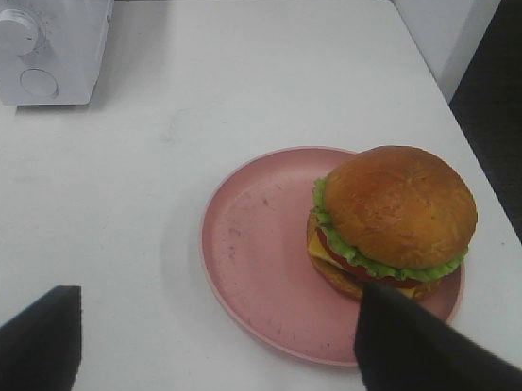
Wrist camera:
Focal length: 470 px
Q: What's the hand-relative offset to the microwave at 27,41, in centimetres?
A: Left by 16.7 cm, up by 4.9 cm, forward by 35.6 cm
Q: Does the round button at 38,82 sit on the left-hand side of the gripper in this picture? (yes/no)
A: Yes
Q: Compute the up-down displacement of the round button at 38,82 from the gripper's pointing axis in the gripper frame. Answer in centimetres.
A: Up by 0.7 cm
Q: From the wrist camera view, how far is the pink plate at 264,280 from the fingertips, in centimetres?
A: 26.5 cm
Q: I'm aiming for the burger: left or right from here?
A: Right
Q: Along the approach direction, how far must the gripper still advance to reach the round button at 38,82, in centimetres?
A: 39.9 cm
